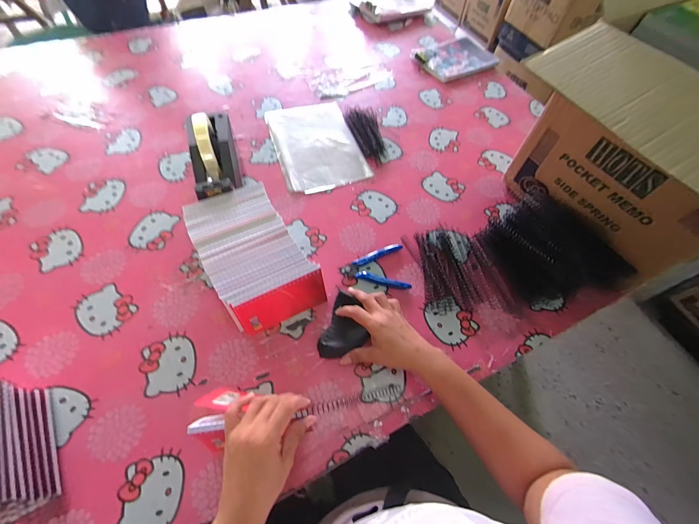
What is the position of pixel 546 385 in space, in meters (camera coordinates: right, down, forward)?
(0.798, 0.499, 1.267)

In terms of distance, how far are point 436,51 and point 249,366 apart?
0.970 m

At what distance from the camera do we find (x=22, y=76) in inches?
30.29

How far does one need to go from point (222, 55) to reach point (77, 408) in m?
0.885

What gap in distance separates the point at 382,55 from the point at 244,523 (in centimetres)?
105.8

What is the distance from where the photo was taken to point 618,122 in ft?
1.141

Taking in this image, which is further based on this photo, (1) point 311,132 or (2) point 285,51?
(2) point 285,51

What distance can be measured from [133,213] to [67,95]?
0.435 m

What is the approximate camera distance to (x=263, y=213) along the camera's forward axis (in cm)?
49.6

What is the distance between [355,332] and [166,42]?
0.982 metres

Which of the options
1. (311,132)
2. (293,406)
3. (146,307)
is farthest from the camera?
(311,132)

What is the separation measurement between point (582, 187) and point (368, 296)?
40.4 centimetres

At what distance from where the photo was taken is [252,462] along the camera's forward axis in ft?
1.000

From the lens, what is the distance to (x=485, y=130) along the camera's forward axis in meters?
0.754

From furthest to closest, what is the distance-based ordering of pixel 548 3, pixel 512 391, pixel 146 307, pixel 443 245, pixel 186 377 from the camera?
pixel 548 3, pixel 512 391, pixel 443 245, pixel 146 307, pixel 186 377

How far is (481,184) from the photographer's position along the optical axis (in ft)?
2.163

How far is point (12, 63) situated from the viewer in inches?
31.08

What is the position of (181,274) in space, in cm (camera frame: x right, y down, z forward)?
(-27.9, 2.1, 52.0)

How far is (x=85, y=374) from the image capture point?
43.9cm

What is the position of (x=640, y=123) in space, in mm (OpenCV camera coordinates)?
(322, -153, 345)

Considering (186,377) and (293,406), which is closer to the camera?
(293,406)

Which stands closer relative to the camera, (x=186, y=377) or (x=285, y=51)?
(x=186, y=377)

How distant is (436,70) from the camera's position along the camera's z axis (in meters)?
0.863
